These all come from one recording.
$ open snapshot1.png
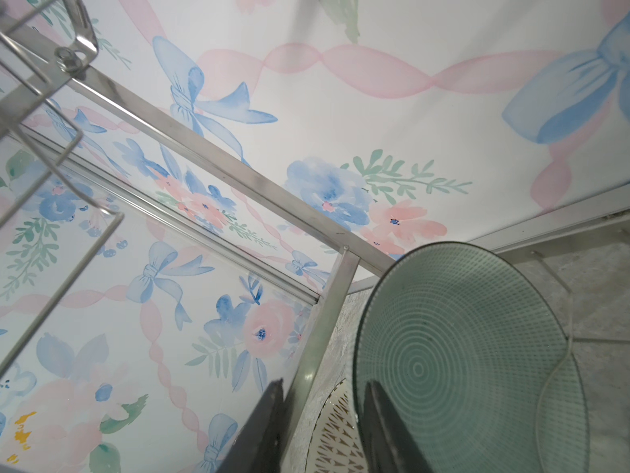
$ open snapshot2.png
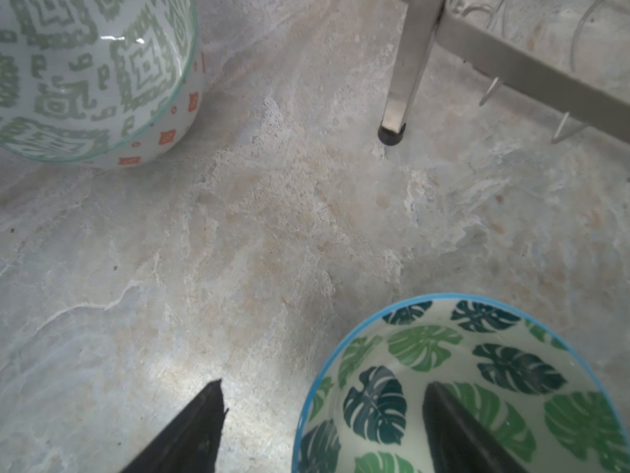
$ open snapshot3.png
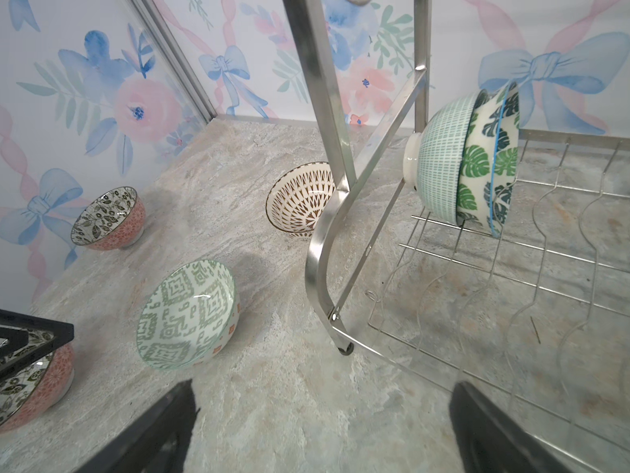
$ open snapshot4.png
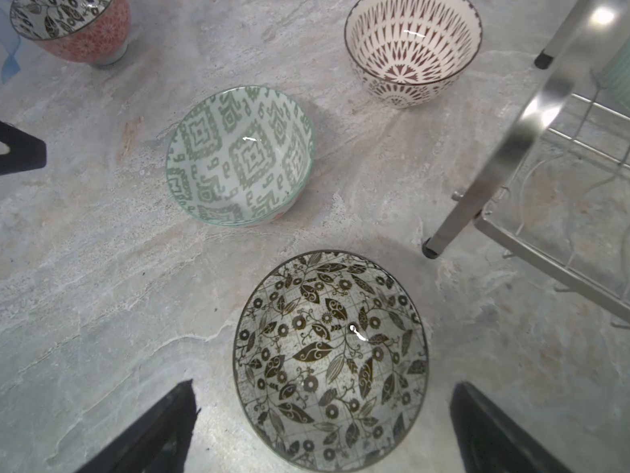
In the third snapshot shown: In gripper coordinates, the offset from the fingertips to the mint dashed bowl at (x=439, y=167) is 10 centimeters to the right, 4 centimeters up and 16 centimeters forward.
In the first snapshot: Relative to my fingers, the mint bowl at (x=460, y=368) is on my right.
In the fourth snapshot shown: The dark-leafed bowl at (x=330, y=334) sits 12 centimeters from the gripper's fingertips.
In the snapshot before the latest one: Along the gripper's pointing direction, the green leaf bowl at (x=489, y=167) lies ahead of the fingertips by 13 centimeters.
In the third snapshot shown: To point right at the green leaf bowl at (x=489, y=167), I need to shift 12 centimeters to the right and 4 centimeters up.
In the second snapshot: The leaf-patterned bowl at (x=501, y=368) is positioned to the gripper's right.
